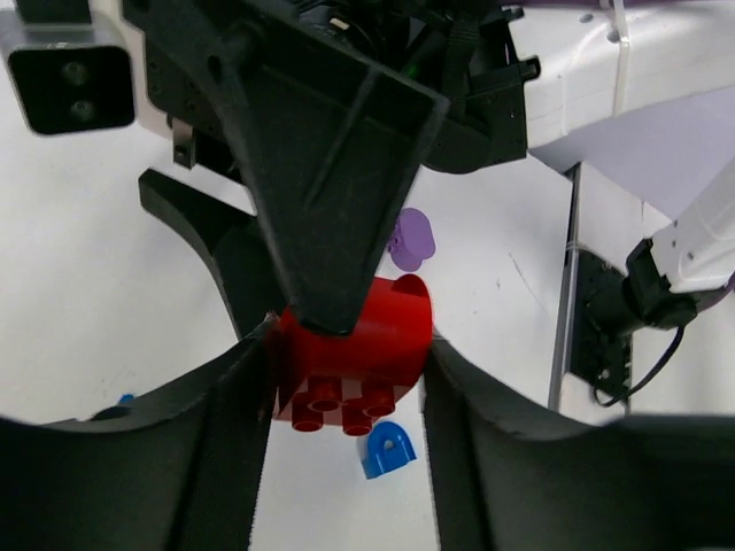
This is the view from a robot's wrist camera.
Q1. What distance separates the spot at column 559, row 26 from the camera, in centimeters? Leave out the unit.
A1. 22.7

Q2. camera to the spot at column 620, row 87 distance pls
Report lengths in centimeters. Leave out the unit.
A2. 23.0

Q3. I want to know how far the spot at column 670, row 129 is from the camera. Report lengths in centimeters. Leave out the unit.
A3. 64.9

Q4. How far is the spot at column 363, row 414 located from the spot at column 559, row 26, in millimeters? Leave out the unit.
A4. 217

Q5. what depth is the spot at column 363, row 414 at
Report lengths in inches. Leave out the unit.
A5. 5.2

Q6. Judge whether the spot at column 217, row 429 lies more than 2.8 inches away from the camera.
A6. Yes

